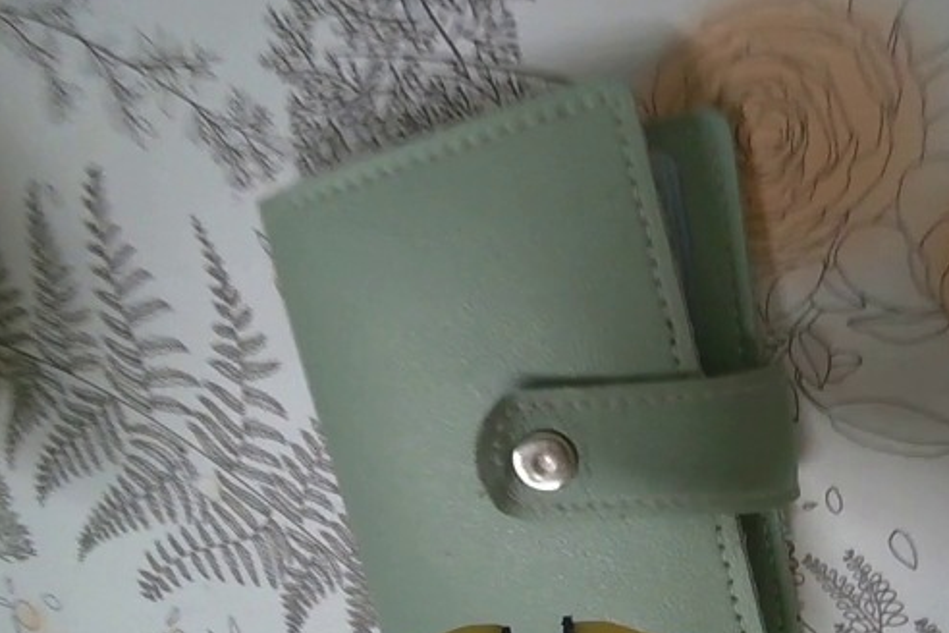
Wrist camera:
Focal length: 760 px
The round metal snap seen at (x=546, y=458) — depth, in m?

0.117 m.

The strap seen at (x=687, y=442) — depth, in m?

0.112 m.

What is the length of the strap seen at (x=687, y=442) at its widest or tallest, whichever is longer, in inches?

1.9 in.

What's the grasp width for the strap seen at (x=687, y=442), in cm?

2.1 cm.

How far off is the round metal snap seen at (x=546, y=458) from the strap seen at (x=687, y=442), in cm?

2.2 cm.

